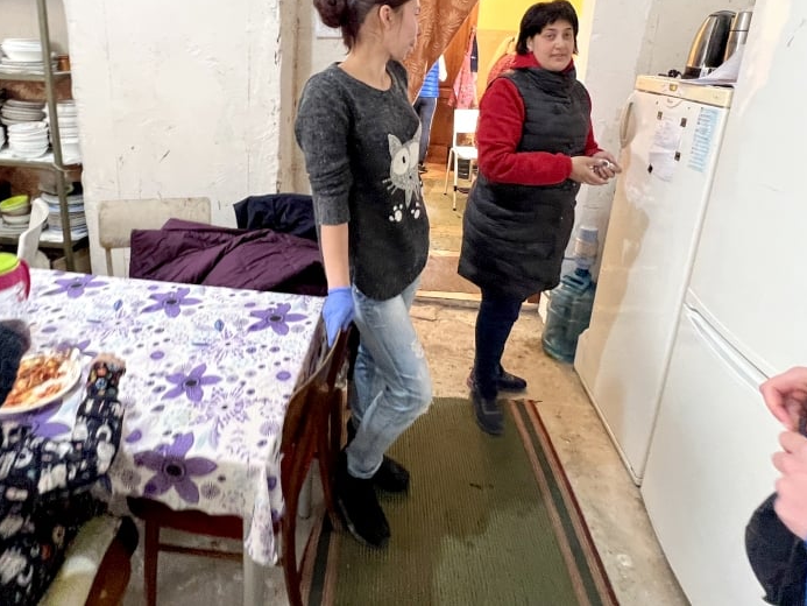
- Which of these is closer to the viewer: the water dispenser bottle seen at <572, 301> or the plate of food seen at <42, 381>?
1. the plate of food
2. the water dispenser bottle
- 1
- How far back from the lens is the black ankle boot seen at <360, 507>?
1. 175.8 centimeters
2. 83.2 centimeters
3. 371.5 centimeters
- 1
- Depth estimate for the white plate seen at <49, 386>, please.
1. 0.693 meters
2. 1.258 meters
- 2
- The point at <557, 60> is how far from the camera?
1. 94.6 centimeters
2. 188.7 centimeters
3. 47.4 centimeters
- 2
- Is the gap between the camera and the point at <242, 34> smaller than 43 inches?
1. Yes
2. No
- 2
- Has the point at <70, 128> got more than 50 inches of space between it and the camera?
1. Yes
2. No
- 1
